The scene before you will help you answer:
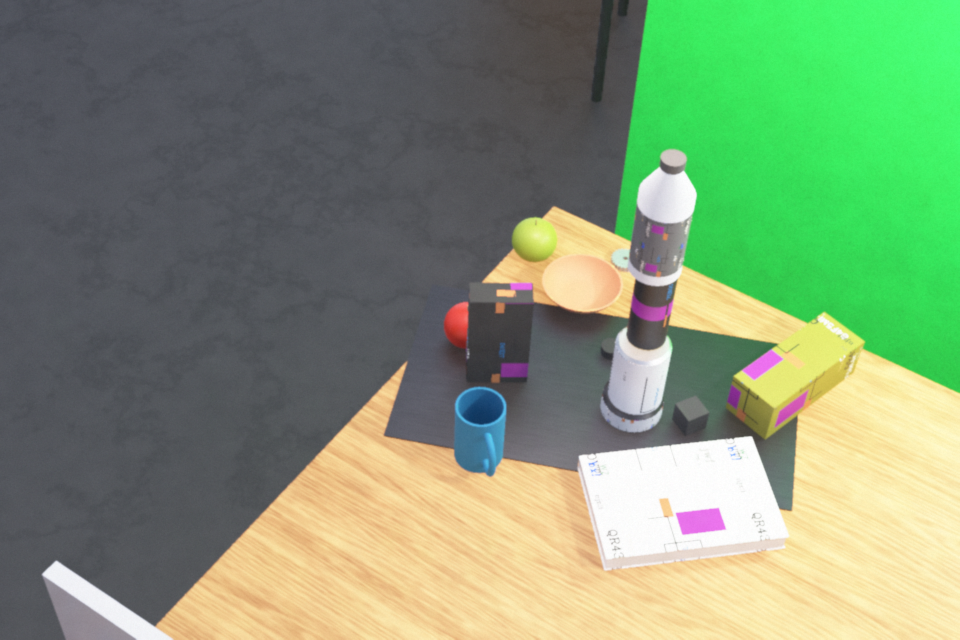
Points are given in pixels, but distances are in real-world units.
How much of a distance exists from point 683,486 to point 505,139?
1643mm

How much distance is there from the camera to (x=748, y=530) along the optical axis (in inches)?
69.22

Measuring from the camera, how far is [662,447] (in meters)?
1.845

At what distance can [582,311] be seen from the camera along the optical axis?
200.8cm

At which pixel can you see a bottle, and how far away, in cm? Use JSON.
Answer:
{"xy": [662, 222], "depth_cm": 162.0}

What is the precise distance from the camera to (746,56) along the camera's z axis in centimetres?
215.9

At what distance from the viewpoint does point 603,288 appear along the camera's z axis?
6.803ft

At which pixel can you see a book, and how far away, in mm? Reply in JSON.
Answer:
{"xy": [680, 503], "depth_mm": 1783}

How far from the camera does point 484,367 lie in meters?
1.923

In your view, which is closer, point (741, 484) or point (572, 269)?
point (741, 484)

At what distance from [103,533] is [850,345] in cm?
137.8

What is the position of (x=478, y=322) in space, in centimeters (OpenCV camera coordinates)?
(-0.2, 0.3, 185.5)

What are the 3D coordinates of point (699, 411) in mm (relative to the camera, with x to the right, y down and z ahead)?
(300, 125, 1880)

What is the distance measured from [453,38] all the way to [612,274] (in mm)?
1657

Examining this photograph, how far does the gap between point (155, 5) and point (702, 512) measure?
2.425m

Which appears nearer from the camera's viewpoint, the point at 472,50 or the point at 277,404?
the point at 277,404

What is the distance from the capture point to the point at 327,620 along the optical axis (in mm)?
1682

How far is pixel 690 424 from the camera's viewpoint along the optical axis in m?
1.877

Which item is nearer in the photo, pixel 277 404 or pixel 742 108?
pixel 742 108
